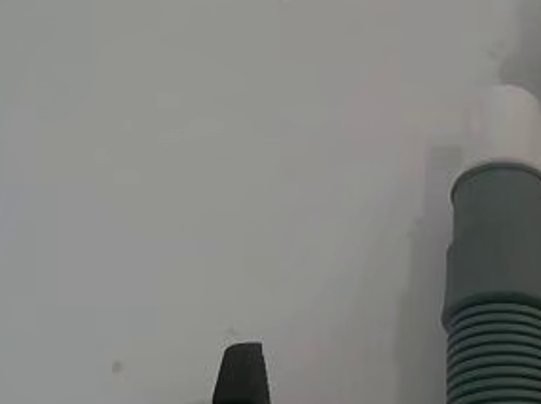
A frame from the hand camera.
Say which is more distant from the camera: point 338,131 or the smooth grey cuff at 503,228.
A. the smooth grey cuff at 503,228
B. point 338,131
Answer:
B
Quick one: depth of point 285,179?
A. 18 cm
B. 12 cm
C. 8 cm
D. 5 cm
Answer:
A
From where this photo was taken, how far away is point 376,27?
A. 21 cm
B. 13 cm
Answer:
A
What is the Euclidean distance between point 285,179 and the smooth grey cuff at 503,228?
A. 6 cm
B. 10 cm
Answer:
A
